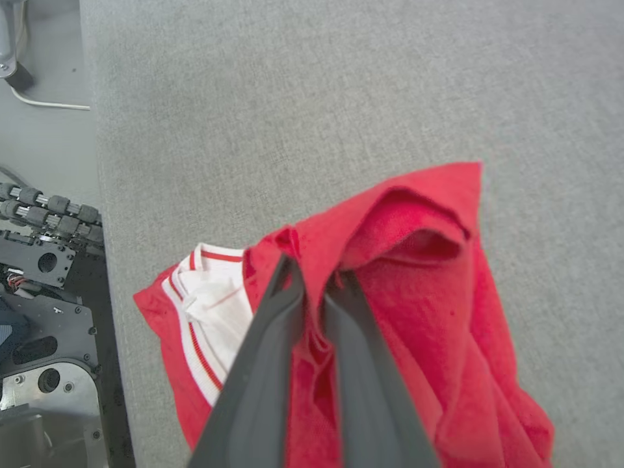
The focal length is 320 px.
I want to know how far point (340, 138) is from point (574, 409).
(A) 194 mm (B) 648 mm (C) 354 mm (D) 1185 mm
Answer: (A) 194 mm
How far from the camera would you say point (574, 409) is?
(A) 154 mm (B) 50 mm (C) 73 mm (D) 106 mm
Answer: (A) 154 mm
Is point (567, 353) in excess of 90 mm from the lens?
(A) Yes (B) No
Answer: (A) Yes
Compute the depth of point (201, 28) in camera coordinates.
(A) 235 mm (B) 64 mm (C) 450 mm (D) 123 mm
Answer: (A) 235 mm
Compare the depth of point (350, 142) and point (232, 327). Which is farther?
(A) point (350, 142) (B) point (232, 327)
Answer: (A) point (350, 142)
